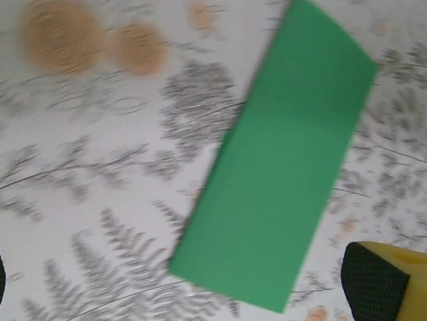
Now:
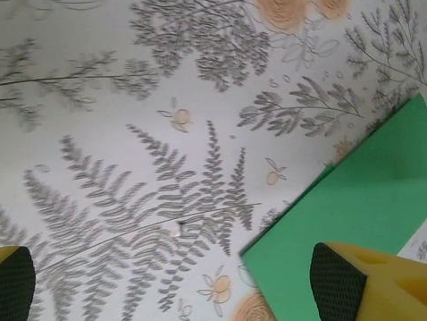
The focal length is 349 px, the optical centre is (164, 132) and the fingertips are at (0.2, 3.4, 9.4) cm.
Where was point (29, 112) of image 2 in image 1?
[81, 189]
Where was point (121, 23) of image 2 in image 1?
[154, 123]
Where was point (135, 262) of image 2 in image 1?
[153, 315]
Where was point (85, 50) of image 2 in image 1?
[125, 143]
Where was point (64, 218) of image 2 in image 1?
[99, 274]
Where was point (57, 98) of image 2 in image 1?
[102, 179]
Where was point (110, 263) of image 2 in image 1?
[133, 314]
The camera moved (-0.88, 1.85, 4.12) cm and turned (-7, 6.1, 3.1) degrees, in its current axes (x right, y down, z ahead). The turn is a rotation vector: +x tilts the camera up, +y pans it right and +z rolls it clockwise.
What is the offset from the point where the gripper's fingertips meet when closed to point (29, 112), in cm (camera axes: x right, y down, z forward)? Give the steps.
In image 1: (81, 189)
Lens distortion: small
With the camera's turn undone = (81, 189) rotated by (7, -6.1, -3.1) degrees = (44, 152)
Shift in y = 152 - 112 = 40 px
Pixels from centre = 152 - 132 = 20 px
Depth = (focal length * move down - pixels from centre * move ahead) / shift = (349 * 1.85 - 20 * 4.12) / 40 = (645.65 - 82.4) / 40 = 563.25 / 40 = 14.1 cm
Right of the camera = (x - centre x) * depth / focal length = (29 - 164) * 14.1 / 349 = -5.5 cm
Down from the camera = (y - centre y) * depth / focal length = (112 - 132) * 14.1 / 349 = -0.8 cm
From the fingertips = (right, down, depth) - fingertips = (-5.5, -0.8, 14.1) - (0.2, 3.4, 9.4) = (-5.7, -4.2, 4.7) cm
Would the fingertips close on that exact spot? no
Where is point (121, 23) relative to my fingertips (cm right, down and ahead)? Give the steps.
In image 1: (154, 123)
Lens distortion: small
With the camera's turn undone = (154, 123) rotated by (7, -6.1, -3.1) degrees = (115, 81)
Shift in y = 81 - 23 = 58 px
Pixels from centre = 81 - 132 = -51 px
Depth = (focal length * move down - pixels from centre * move ahead) / shift = (349 * 1.85 - (-51) * 4.12) / 58 = (645.65 - (-210.12)) / 58 = 855.77 / 58 = 14.8 cm
Right of the camera = (x - centre x) * depth / focal length = (121 - 164) * 14.8 / 349 = -1.8 cm
Down from the camera = (y - centre y) * depth / focal length = (23 - 132) * 14.8 / 349 = -4.6 cm
From the fingertips = (right, down, depth) - fingertips = (-1.8, -4.6, 14.8) - (0.2, 3.4, 9.4) = (-2.0, -8.0, 5.4) cm
Would the fingertips close on that exact spot? no
